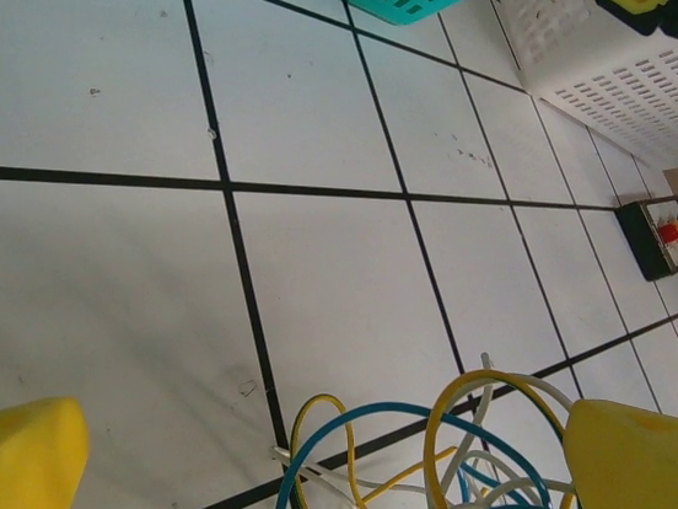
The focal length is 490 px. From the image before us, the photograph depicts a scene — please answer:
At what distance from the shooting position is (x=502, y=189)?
0.307 m

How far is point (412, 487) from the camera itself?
17.8 centimetres

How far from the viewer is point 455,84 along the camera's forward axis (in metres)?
0.317

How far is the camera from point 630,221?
16.53 inches

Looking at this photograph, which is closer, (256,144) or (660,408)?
(256,144)

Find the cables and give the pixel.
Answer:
(468, 471)

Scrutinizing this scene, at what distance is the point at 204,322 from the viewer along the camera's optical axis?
150 millimetres

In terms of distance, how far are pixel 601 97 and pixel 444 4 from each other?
217 mm

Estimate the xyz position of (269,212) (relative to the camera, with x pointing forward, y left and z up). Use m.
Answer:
(0.181, 0.026, 0.016)

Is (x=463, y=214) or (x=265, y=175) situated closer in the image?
(x=265, y=175)

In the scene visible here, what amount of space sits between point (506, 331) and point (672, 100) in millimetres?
301

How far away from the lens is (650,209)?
1.433 feet

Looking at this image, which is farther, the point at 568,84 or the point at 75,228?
the point at 568,84

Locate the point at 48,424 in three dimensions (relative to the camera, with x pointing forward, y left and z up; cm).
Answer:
(8.1, 5.0, -2.9)

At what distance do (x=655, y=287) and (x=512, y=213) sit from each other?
0.683 feet

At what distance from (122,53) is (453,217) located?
0.573 feet

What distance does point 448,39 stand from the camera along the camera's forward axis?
335 millimetres

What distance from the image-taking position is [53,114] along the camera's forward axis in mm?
140
